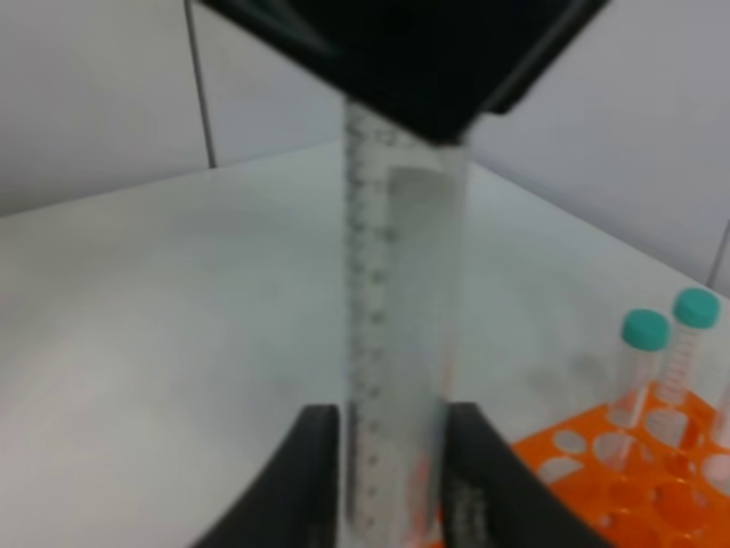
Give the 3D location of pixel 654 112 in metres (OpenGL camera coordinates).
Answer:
(0.231, 0.131, -0.565)

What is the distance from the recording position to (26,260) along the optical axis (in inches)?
21.90

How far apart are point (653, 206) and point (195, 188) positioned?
0.413 m

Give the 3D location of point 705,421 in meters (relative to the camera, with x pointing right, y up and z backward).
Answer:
(0.184, -0.080, -0.383)

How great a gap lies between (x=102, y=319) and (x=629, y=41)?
0.459m

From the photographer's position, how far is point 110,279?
0.538 m

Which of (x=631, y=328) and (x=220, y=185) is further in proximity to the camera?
(x=220, y=185)

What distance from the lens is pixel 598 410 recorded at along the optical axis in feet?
1.354

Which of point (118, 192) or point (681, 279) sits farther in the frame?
point (118, 192)

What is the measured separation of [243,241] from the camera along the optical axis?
58.8 centimetres

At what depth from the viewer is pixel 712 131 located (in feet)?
1.734

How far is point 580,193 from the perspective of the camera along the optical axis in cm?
65.7

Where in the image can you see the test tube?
(400, 287)

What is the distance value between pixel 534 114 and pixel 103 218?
0.411m

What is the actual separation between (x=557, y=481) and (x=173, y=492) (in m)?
0.295

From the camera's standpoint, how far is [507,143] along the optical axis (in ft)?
2.349

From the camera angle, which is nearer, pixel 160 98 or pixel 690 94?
pixel 690 94

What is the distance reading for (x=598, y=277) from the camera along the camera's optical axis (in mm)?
556
